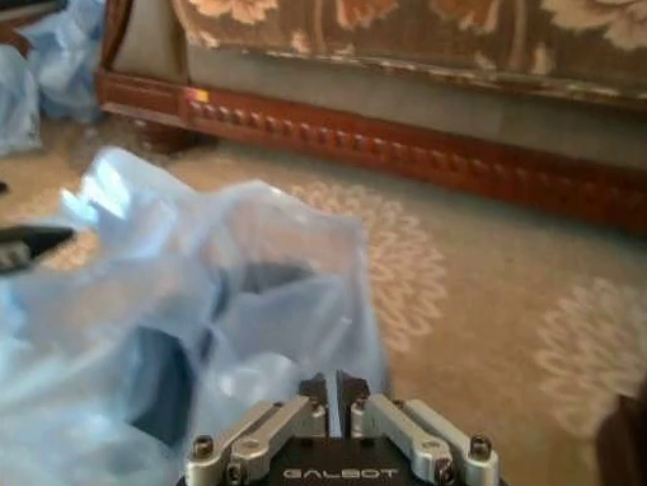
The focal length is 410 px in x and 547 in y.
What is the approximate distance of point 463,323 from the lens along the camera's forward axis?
0.730 metres

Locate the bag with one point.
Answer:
(214, 325)

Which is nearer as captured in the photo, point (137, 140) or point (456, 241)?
point (456, 241)

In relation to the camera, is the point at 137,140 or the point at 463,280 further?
the point at 137,140

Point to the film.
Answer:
(162, 381)

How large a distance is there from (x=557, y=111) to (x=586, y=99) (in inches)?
3.71

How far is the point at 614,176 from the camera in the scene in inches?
30.07

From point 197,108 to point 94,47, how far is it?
0.447m

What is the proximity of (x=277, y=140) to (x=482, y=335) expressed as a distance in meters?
0.520

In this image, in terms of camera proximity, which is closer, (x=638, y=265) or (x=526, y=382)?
(x=526, y=382)

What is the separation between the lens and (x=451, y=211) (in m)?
0.942

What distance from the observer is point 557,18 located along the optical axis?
2.044ft

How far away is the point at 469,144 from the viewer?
2.670 ft

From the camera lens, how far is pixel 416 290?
30.71 inches

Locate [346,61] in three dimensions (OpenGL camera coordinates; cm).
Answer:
(4.0, 24.3, -74.4)

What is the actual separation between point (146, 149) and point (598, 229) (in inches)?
42.87

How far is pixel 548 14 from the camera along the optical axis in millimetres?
625

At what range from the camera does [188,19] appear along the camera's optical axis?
80.0 cm

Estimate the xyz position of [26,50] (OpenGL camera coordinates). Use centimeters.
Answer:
(-89.3, 43.4, -119.9)
